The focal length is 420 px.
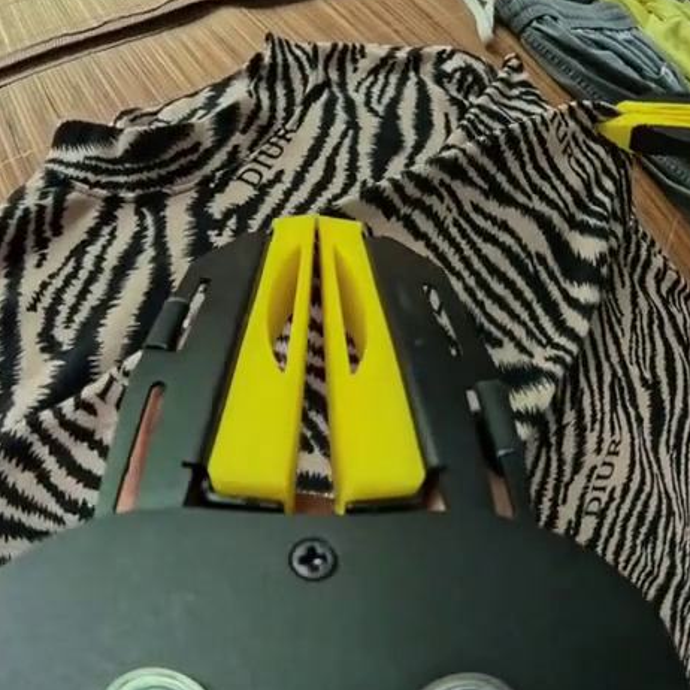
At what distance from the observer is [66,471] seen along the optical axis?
0.183 m

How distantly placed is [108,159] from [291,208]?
12.6cm

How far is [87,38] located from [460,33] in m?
0.428

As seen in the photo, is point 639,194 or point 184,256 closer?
point 184,256

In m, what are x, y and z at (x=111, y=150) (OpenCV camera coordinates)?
(-0.147, -0.115, 0.218)

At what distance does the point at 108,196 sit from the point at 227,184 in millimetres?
79

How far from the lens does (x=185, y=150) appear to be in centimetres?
24.0

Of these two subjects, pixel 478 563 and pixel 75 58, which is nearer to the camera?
pixel 478 563

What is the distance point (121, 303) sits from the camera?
0.712 ft

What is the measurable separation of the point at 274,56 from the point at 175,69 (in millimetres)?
82

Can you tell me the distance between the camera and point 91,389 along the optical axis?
0.199 m

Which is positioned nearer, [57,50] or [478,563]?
[478,563]

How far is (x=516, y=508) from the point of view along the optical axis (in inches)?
2.73

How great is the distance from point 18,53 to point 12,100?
0.057m

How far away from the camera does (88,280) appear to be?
212 millimetres

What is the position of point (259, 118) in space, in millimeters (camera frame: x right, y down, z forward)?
(-61, -159, 267)

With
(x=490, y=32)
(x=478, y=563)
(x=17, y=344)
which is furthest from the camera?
(x=490, y=32)

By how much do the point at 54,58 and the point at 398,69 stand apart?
12.48 inches

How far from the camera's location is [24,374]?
185mm

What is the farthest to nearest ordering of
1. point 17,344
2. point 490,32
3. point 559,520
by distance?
point 490,32
point 559,520
point 17,344

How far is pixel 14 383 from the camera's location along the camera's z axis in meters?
0.182

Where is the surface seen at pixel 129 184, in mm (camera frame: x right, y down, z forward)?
(-135, -94, 226)

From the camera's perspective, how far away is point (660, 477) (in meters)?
0.319
